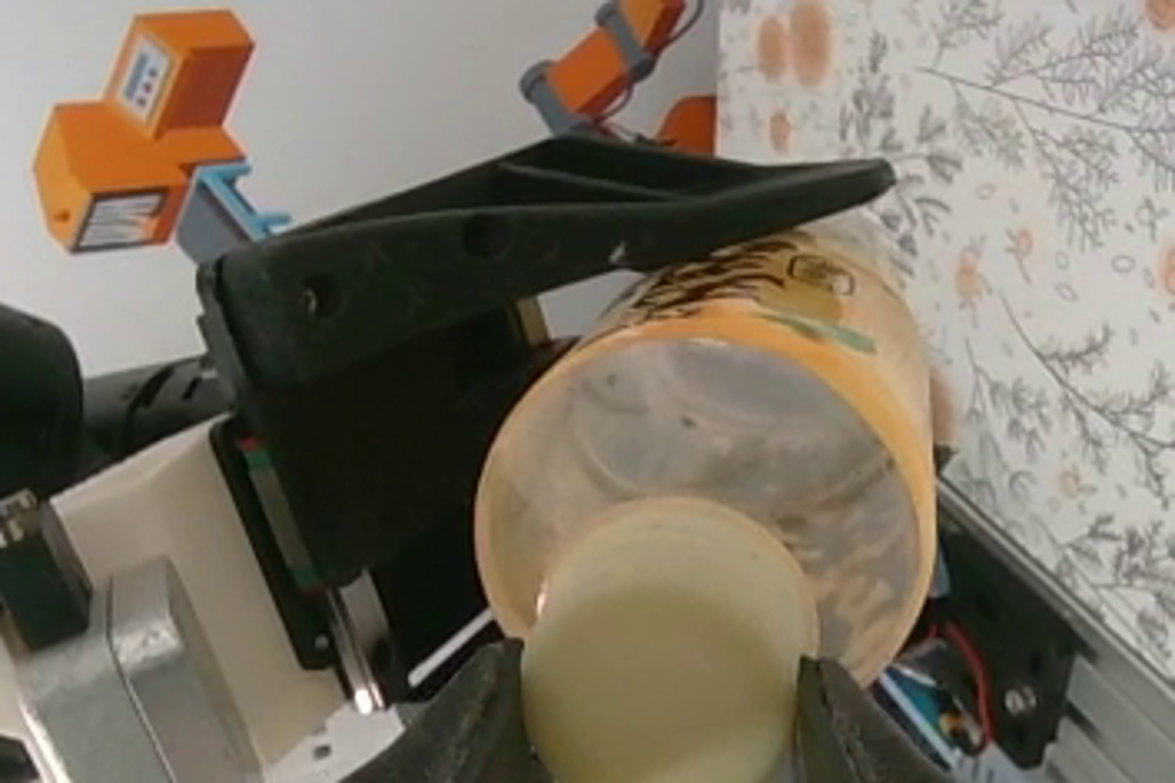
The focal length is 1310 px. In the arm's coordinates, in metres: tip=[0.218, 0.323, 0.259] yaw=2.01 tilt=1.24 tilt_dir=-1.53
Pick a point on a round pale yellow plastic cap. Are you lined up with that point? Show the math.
Round pale yellow plastic cap: pixel (668, 635)
Spot straight below the gripper: (665, 673)
Offset right in the picture ≈ 0.007 m
Offset up in the picture ≈ 0.010 m
Picture right, in the arm's axes = (cos(yaw), sin(yaw)) = (cos(2.01), sin(2.01)) = (-0.425, 0.905)
Picture up, in the arm's axes = (-sin(yaw), cos(yaw)) = (-0.905, -0.425)
Move = offset right · picture right + offset up · picture up = 0.007 · (-0.425, 0.905) + 0.010 · (-0.905, -0.425) = (-0.012, 0.002) m
Goal = tip + move = (0.218, 0.323) + (-0.012, 0.002) = (0.206, 0.325) m
Length of the move = √((-0.012)² + 0.002²) = 0.012 m
Lined up (within 0.02 m)? 0.012 < 0.02, so yes
